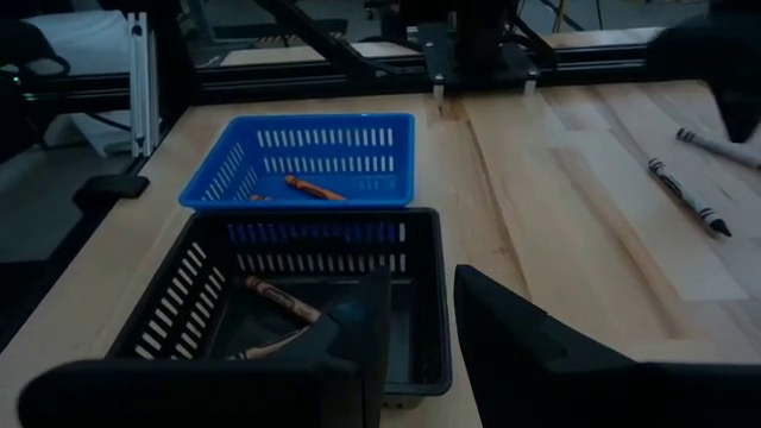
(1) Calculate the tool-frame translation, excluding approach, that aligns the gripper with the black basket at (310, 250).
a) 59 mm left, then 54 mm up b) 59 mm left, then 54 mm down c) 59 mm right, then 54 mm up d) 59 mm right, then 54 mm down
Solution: b
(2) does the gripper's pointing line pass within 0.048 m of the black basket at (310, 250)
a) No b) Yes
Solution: a
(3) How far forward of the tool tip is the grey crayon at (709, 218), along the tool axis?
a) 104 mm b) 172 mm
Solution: b
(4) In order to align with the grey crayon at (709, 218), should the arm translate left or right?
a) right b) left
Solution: a
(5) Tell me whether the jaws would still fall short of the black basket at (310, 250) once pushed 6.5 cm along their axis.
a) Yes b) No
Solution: a
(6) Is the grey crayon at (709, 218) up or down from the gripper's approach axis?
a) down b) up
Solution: a
